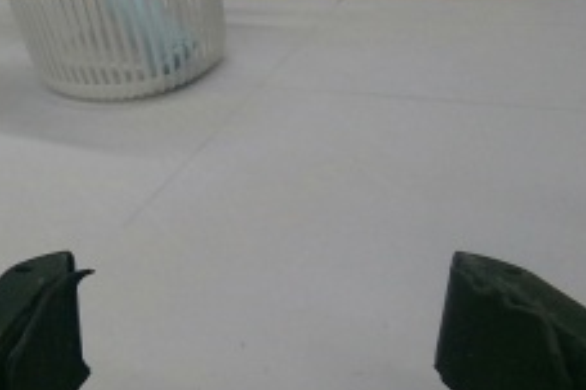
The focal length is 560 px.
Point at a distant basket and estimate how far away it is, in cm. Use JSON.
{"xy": [114, 32], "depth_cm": 29.6}
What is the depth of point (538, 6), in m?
0.341
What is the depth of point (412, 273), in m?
0.192
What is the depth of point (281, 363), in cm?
17.3
